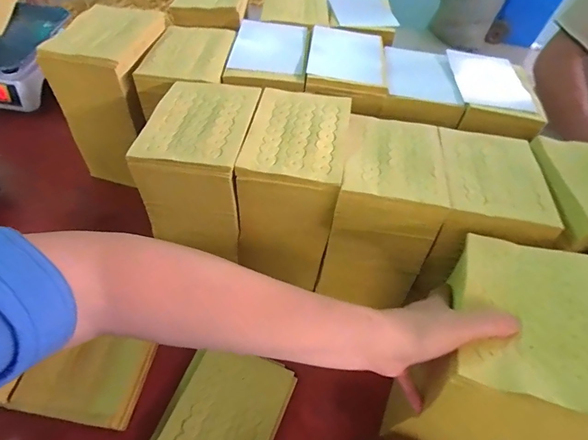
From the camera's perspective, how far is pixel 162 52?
21.40 inches

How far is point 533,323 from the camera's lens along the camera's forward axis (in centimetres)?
31.4

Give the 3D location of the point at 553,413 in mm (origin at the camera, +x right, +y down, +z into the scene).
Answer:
(194, 145, 269)

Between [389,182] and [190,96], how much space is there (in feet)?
0.890

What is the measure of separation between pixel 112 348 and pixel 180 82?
1.148 feet

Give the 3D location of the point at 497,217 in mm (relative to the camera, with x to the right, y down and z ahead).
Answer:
(218, -3, 393)

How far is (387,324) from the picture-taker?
0.285 meters

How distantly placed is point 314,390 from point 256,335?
235 mm

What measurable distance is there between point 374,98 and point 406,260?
0.774ft

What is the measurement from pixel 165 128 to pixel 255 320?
10.63 inches

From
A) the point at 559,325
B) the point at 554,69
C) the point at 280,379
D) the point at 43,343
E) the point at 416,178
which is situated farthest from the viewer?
the point at 554,69

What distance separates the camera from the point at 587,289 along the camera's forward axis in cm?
32.5

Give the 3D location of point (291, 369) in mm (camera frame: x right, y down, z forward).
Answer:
(-3, 197, 473)

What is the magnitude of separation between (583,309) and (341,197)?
239 mm

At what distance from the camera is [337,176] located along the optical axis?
40.3 cm

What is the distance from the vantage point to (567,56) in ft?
2.491

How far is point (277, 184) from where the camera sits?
1.332ft

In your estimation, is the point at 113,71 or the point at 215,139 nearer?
the point at 215,139

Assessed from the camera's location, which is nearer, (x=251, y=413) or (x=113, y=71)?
(x=251, y=413)

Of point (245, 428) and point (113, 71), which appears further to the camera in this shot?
point (113, 71)

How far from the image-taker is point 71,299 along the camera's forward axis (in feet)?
0.734

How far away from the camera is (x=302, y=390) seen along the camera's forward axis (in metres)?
0.462

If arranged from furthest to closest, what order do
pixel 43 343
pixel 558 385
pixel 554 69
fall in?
pixel 554 69, pixel 558 385, pixel 43 343
